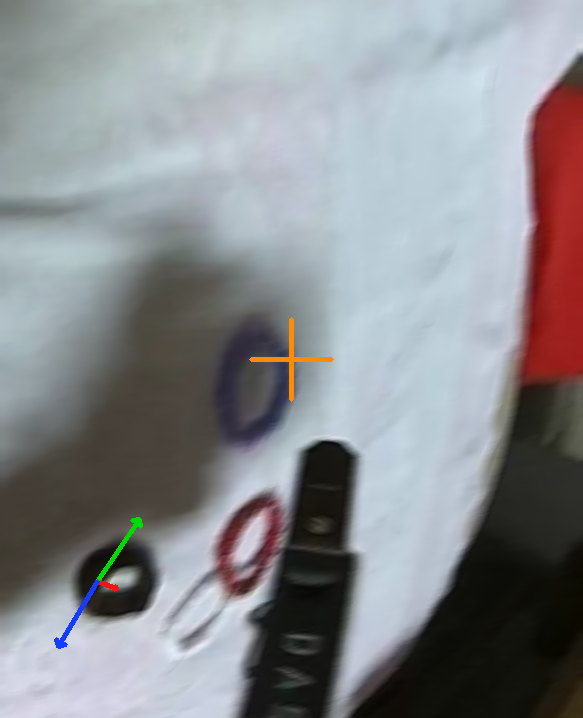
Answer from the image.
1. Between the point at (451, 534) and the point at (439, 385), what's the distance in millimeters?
about 235 mm
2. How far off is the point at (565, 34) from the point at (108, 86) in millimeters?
about 559 mm
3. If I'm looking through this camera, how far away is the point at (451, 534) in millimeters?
about 688 mm
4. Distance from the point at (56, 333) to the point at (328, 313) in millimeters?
about 177 mm
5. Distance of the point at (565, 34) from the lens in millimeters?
about 579 mm
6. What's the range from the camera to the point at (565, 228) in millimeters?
about 784 mm
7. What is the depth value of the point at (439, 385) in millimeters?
about 540 mm
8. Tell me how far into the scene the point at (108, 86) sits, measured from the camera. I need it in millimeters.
about 230 mm
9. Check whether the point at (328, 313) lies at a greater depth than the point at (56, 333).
yes
